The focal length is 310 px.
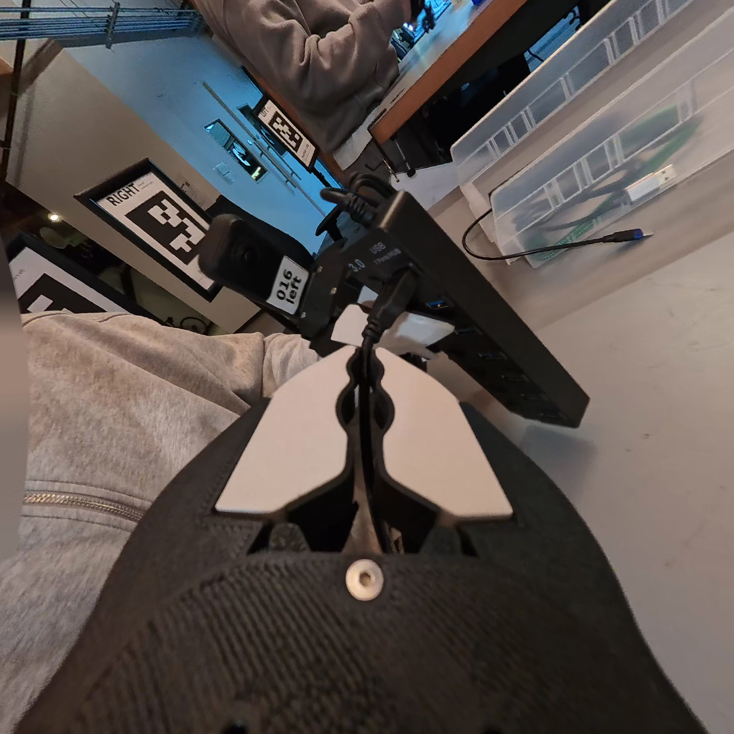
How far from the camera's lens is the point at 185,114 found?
11.896ft

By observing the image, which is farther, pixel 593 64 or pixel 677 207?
pixel 593 64

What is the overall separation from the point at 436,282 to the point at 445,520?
9.8 centimetres

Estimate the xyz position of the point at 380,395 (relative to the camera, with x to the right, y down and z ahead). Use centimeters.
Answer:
(0.4, 0.9, 10.1)

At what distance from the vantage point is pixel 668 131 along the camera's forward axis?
9.46 inches

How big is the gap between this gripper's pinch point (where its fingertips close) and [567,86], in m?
0.462

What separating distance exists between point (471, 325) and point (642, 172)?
26.0cm

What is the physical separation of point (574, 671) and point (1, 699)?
28.5cm

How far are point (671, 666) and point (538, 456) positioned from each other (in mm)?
110

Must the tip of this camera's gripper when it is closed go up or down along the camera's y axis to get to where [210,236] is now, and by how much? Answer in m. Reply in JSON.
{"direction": "up", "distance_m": 0.079}

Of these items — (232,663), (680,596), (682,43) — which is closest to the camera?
(232,663)

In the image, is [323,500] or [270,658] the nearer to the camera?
[270,658]

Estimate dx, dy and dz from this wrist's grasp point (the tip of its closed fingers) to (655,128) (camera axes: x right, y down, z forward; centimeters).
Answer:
(22.4, -17.8, 9.3)

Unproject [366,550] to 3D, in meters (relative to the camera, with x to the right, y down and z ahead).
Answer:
(-0.001, 0.162, 0.271)

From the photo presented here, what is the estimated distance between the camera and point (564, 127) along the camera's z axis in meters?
0.390

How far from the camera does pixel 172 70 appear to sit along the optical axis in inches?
145.84

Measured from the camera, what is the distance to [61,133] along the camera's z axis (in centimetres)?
316.9

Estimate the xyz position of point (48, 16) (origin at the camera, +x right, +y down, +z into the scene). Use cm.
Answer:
(-268.8, -295.5, 259.7)

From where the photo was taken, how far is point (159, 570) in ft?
0.178

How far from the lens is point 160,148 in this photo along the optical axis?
10.710 ft

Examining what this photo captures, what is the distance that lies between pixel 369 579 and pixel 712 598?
0.616 ft

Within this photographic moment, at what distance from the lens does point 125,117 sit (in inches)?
121.73

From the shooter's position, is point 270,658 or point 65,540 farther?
point 65,540

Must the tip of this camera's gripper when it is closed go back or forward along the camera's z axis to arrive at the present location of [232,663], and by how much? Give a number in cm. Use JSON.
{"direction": "back", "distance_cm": 10.4}

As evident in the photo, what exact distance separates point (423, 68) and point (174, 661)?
2.500 ft

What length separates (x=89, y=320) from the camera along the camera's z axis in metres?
0.317

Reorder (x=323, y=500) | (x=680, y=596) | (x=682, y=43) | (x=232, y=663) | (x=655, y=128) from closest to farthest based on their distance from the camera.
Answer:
1. (x=232, y=663)
2. (x=323, y=500)
3. (x=680, y=596)
4. (x=655, y=128)
5. (x=682, y=43)
